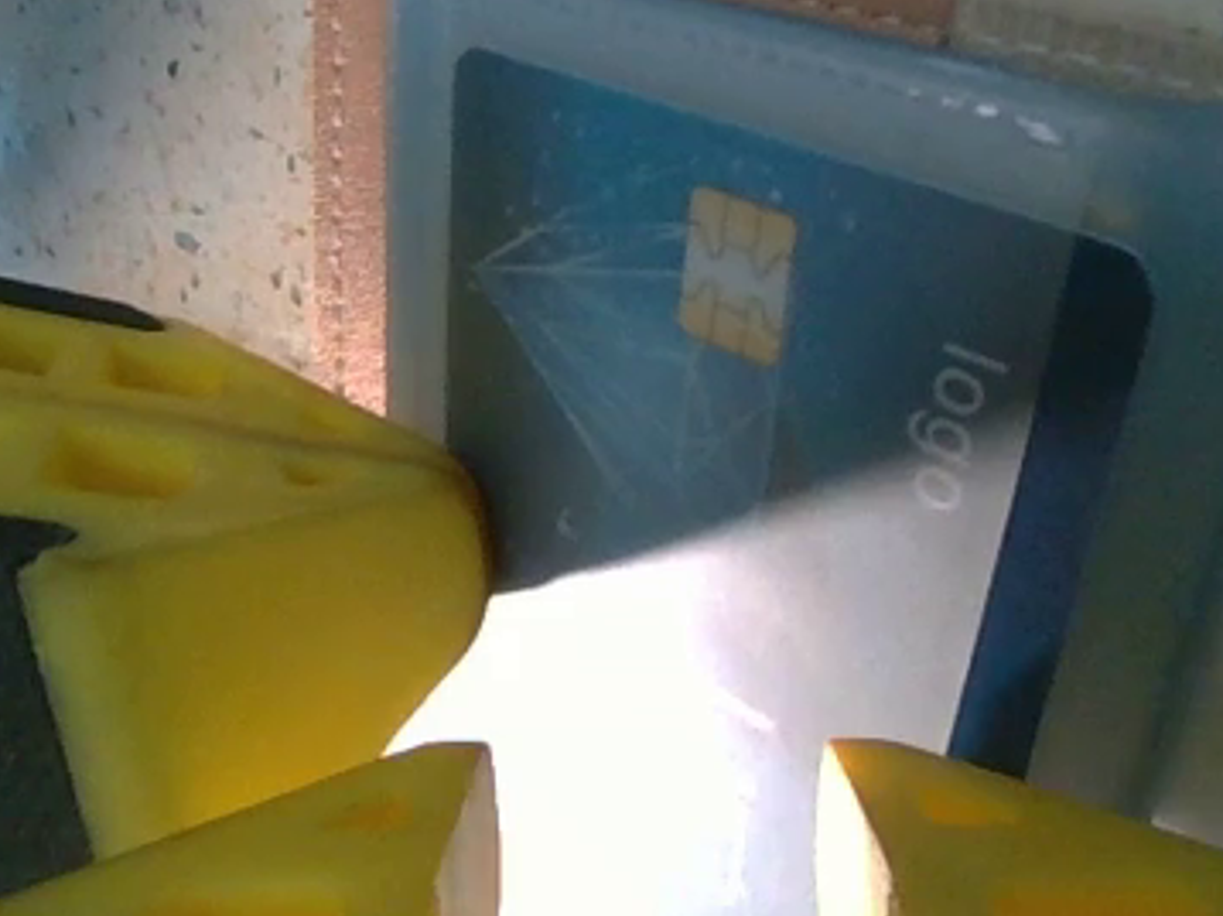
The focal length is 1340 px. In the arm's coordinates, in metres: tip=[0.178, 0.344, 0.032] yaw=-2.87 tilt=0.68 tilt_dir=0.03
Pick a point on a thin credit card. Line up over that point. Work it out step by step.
Thin credit card: at (773, 449)
Where the gripper would land: (755, 725)
Offset right in the picture ≈ 0.001 m
Offset up in the picture ≈ 0.023 m
Picture right, in the arm's axes = (cos(yaw), sin(yaw)) = (cos(-2.87), sin(-2.87)) = (-0.963, -0.268)
Picture up, in the arm's axes = (-sin(yaw), cos(yaw)) = (0.268, -0.963)
Move = offset right × picture right + offset up × picture up = 0.001 × (-0.963, -0.268) + 0.023 × (0.268, -0.963) = (0.005, -0.022) m
Goal = tip + move = (0.178, 0.344) + (0.005, -0.022) = (0.183, 0.322) m
Length of the move = √(0.005² + (-0.022)²) = 0.023 m
Already lined up (within 0.02 m)? 0.023 ≥ 0.02, so no
